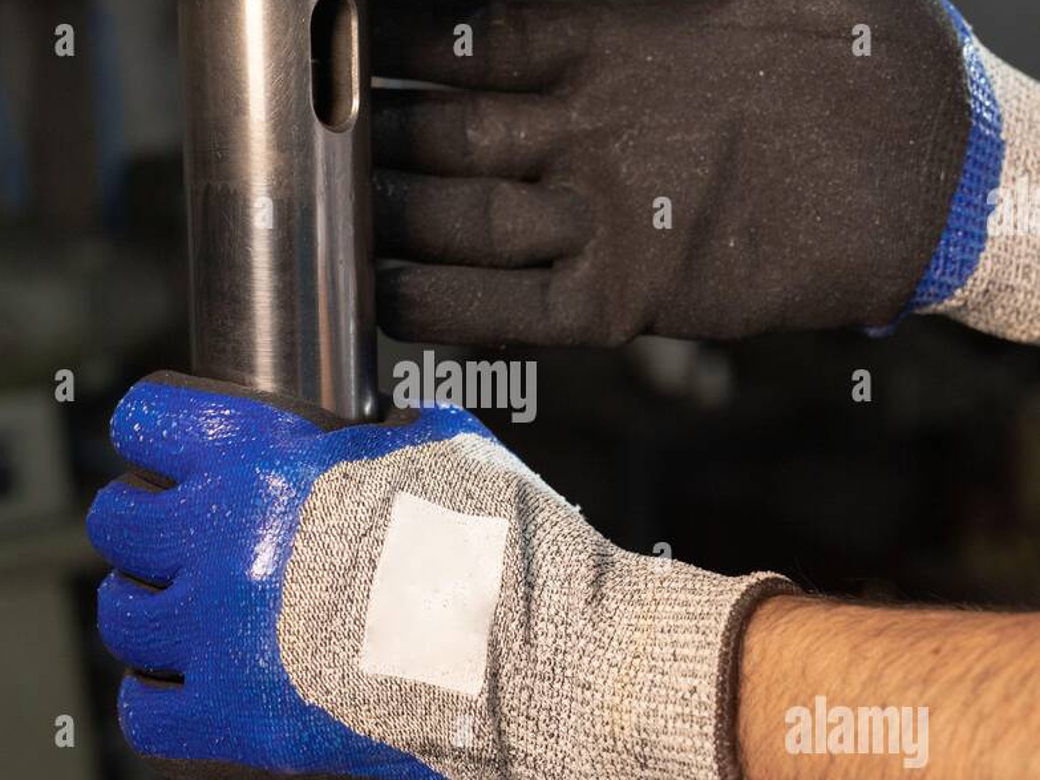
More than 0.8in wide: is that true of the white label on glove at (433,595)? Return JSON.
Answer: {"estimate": true}
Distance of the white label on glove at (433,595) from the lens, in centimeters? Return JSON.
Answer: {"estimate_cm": 76.9}
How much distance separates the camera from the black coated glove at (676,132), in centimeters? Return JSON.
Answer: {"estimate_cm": 85.5}
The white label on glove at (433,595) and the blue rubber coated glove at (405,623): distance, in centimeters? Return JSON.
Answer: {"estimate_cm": 1.1}
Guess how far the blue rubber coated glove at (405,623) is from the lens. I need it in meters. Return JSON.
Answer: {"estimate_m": 0.766}
